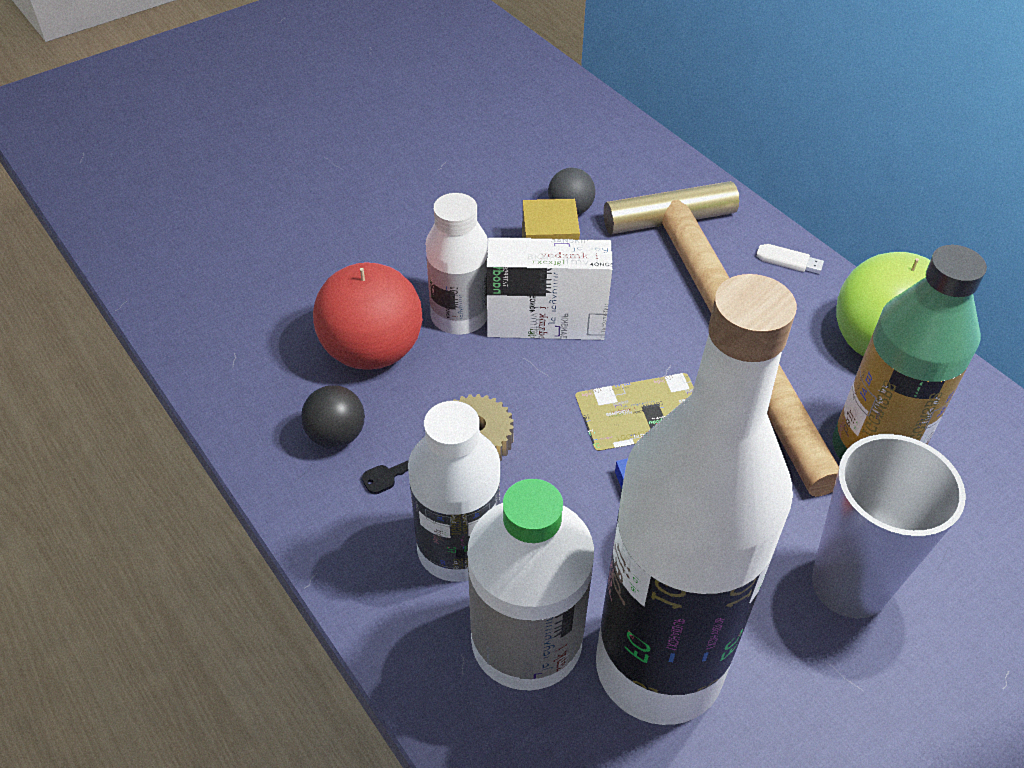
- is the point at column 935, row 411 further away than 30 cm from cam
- yep
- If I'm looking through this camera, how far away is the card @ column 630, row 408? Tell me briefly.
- About 74.1 cm from the camera.
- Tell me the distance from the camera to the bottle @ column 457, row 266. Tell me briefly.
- 73.5 cm.
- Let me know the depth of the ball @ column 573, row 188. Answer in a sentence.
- That's 84.8 cm.
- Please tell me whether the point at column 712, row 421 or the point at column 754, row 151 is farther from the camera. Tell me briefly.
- Farther: the point at column 754, row 151
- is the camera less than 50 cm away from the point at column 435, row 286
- nope
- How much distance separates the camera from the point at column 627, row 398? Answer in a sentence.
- That's 74.7 cm.
